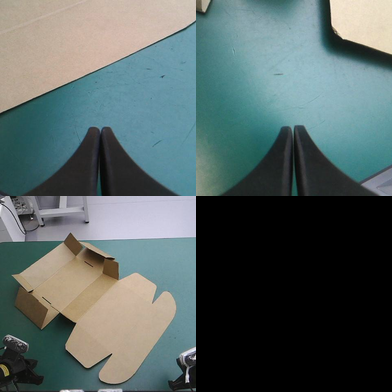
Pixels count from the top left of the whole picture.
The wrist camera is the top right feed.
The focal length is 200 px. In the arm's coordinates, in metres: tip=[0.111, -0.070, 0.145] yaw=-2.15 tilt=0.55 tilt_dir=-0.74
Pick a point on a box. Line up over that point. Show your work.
Box: pixel (378, 24)
Spot straight below the gripper: (285, 134)
Error right in the image ≈ 0.105 m
Error up in the image ≈ 0.115 m
Image right, in the arm's axes = (cos(yaw), sin(yaw)) = (cos(-2.15), sin(-2.15)) = (-0.547, -0.837)
Image up, in the arm's axes = (-sin(yaw), cos(yaw)) = (0.837, -0.547)
Move = error right × image right + error up × image up = 0.105 × (-0.547, -0.837) + 0.115 × (0.837, -0.547) = (0.039, -0.151) m
New position = tip + move = (0.111, -0.070) + (0.039, -0.151) = (0.150, -0.221) m
Distance to move = √(0.039² + (-0.151)²) = 0.156 m
Lined up before moving (within 0.02 m)? 0.156 ≥ 0.02, so no
